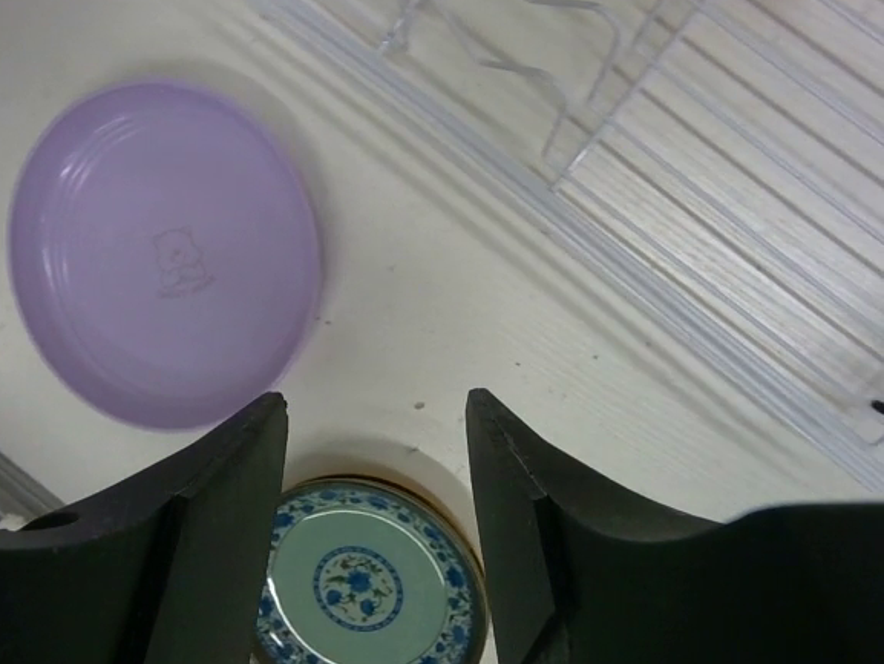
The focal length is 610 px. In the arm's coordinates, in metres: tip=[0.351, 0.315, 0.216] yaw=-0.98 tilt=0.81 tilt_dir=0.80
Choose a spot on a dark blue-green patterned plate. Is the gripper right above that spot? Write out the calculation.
Dark blue-green patterned plate: at (371, 600)
Spot straight below the gripper: (460, 329)
Offset right in the picture ≈ -0.052 m
Offset up in the picture ≈ -0.158 m
Picture right, in the arm's axes = (cos(yaw), sin(yaw)) = (cos(-0.98), sin(-0.98)) = (0.557, -0.830)
Picture up, in the arm's axes = (-sin(yaw), cos(yaw)) = (0.830, 0.557)
Move = offset right * picture right + offset up * picture up = -0.052 * (0.557, -0.830) + (-0.158) * (0.830, 0.557) = (-0.160, -0.045) m
Target = tip + move = (0.351, 0.315) + (-0.160, -0.045) = (0.191, 0.270) m
Distance to move = sqrt((-0.160)^2 + (-0.045)^2) = 0.166 m
Lined up (within 0.02 m)? 0.166 >= 0.02, so no
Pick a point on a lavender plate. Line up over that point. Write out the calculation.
Lavender plate: at (167, 273)
Spot straight below the gripper: (460, 329)
Offset right in the picture ≈ -0.177 m
Offset up in the picture ≈ 0.032 m
Picture right, in the arm's axes = (cos(yaw), sin(yaw)) = (cos(-0.98), sin(-0.98)) = (0.557, -0.830)
Picture up, in the arm's axes = (-sin(yaw), cos(yaw)) = (0.830, 0.557)
Move = offset right * picture right + offset up * picture up = -0.177 * (0.557, -0.830) + 0.032 * (0.830, 0.557) = (-0.072, 0.165) m
Target = tip + move = (0.351, 0.315) + (-0.072, 0.165) = (0.279, 0.480) m
Distance to move = sqrt((-0.072)^2 + 0.165^2) = 0.180 m
Lined up already (within 0.02 m)? 0.180 >= 0.02, so no
